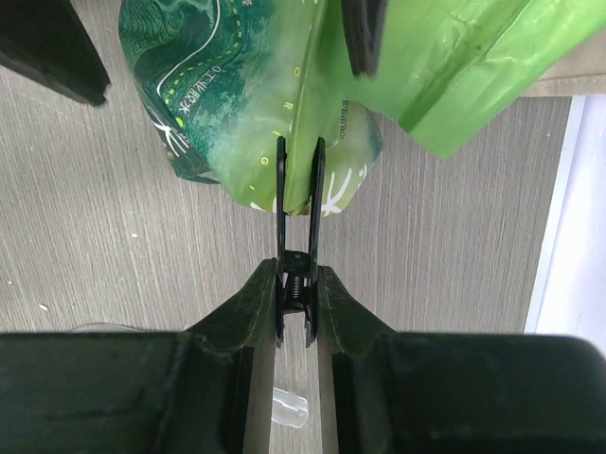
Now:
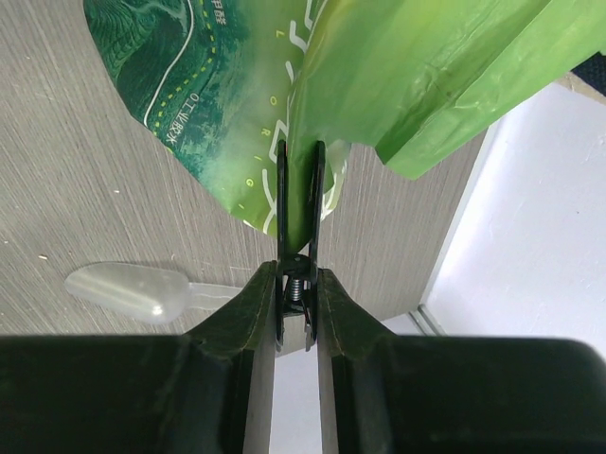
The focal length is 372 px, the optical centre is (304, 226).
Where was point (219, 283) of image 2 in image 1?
hidden
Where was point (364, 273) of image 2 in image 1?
hidden
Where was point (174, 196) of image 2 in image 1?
[195, 248]
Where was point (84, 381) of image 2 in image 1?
on the gripper
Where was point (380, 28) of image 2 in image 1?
out of view
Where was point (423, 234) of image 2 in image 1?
hidden
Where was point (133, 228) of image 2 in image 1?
[146, 283]
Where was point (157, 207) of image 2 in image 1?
[175, 260]
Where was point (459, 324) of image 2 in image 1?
out of view
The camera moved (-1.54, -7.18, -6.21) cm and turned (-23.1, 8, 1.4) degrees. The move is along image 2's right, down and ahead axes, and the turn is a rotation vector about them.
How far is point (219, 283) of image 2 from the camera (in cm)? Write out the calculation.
Same point in image 1: hidden, so can't triangulate
Depth by eye: about 43.7 cm
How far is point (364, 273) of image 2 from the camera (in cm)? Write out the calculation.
Same point in image 1: hidden, so can't triangulate
Depth by eye: about 54.1 cm
